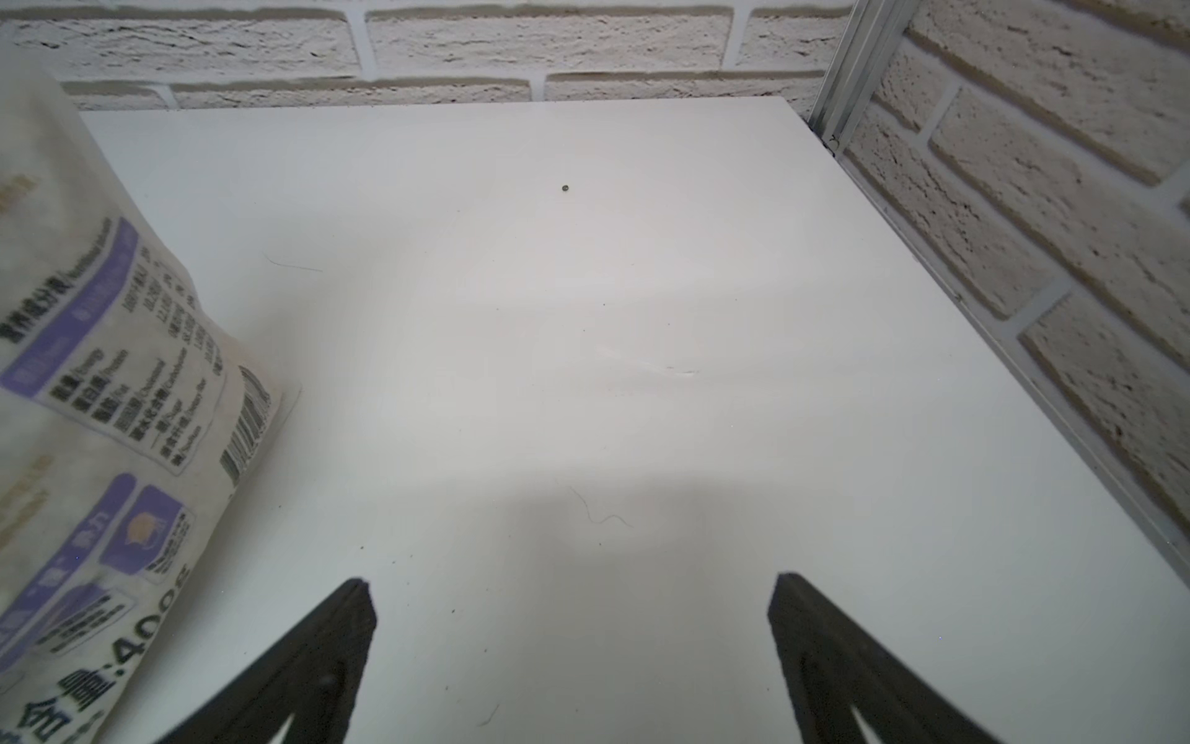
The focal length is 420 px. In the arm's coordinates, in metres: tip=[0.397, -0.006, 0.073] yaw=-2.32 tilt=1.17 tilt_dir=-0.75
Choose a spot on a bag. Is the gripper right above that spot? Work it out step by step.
Bag: pixel (138, 404)
Where the gripper would land: (579, 650)
Offset right in the picture ~ -0.123 m
Offset up in the picture ~ 0.043 m
Picture right, in the arm's axes = (cos(yaw), sin(yaw)) = (cos(-2.32), sin(-2.32)) = (-0.681, -0.732)
Picture up, in the arm's axes = (-sin(yaw), cos(yaw)) = (0.732, -0.681)
Move = offset right * picture right + offset up * picture up = -0.123 * (-0.681, -0.732) + 0.043 * (0.732, -0.681) = (0.115, 0.061) m
Target = tip + move = (0.397, -0.006) + (0.115, 0.061) = (0.512, 0.055) m
Distance to move = sqrt(0.115**2 + 0.061**2) = 0.130 m
Lined up (within 0.02 m)? 0.130 >= 0.02, so no
